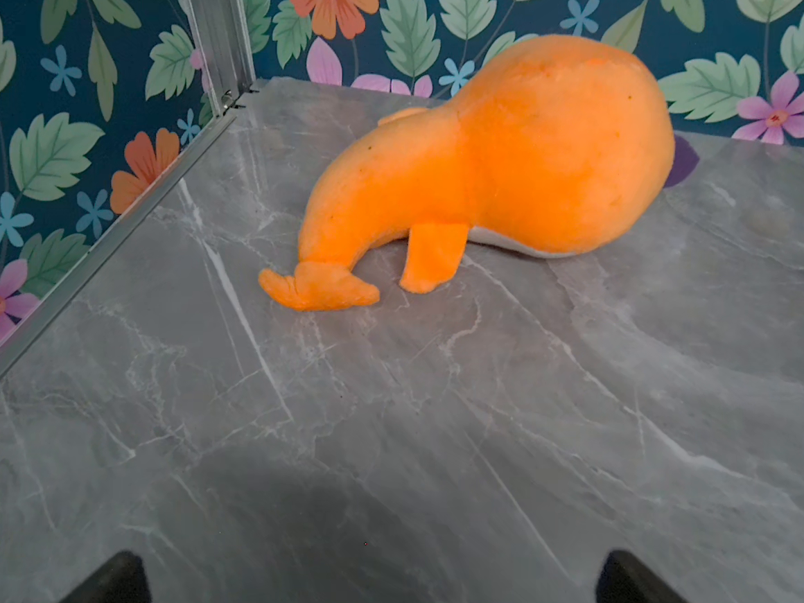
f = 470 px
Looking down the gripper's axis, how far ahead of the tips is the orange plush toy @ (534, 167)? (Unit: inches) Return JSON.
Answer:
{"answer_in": 6.6}
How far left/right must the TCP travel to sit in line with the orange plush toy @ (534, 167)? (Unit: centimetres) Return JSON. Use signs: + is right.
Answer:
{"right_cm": 7.4}
